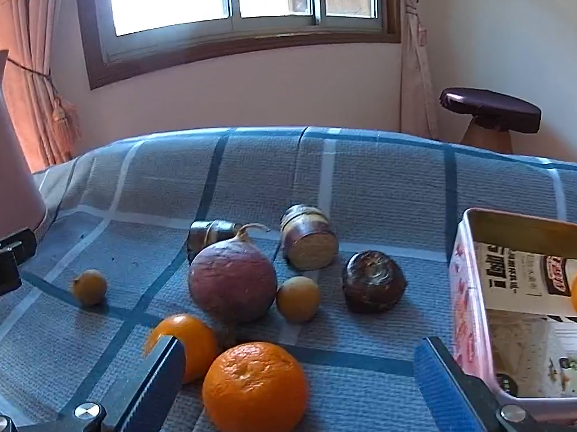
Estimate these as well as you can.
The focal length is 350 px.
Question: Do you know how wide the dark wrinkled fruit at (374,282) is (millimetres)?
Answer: ~39 millimeters

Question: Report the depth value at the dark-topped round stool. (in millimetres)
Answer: ~1493 millimeters

